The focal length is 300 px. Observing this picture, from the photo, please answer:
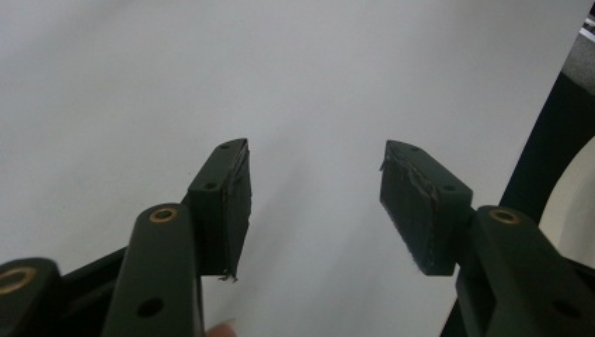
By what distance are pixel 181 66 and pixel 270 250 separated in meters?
0.11

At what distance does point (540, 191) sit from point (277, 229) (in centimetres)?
25.1

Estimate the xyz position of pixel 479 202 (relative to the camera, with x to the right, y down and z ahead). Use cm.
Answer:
(10.6, 2.0, 17.5)

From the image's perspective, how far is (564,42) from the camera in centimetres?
23.8

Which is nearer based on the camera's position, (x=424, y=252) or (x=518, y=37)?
(x=424, y=252)

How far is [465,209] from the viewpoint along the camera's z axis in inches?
3.08

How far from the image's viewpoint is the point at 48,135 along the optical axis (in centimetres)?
14.3

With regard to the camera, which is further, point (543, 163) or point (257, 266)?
point (543, 163)

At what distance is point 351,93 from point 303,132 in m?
0.04

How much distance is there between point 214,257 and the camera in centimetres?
8.0

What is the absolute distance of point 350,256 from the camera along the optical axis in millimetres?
151

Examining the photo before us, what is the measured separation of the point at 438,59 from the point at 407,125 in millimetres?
61

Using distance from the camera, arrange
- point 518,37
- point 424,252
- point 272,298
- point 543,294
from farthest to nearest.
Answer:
point 518,37 > point 272,298 > point 424,252 > point 543,294

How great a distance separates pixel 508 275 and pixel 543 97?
0.22m

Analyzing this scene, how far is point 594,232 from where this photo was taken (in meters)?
0.24

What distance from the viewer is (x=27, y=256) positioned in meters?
0.12

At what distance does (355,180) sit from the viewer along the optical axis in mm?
165

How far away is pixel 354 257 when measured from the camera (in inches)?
5.95

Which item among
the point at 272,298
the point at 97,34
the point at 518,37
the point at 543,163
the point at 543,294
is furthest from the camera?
the point at 543,163

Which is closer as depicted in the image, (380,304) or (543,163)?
(380,304)

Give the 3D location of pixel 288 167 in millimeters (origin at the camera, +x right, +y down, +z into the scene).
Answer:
(-4, 0, 160)

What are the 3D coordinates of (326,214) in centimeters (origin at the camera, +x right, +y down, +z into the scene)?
(1.6, 2.4, 15.6)

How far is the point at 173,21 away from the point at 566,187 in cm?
33.8
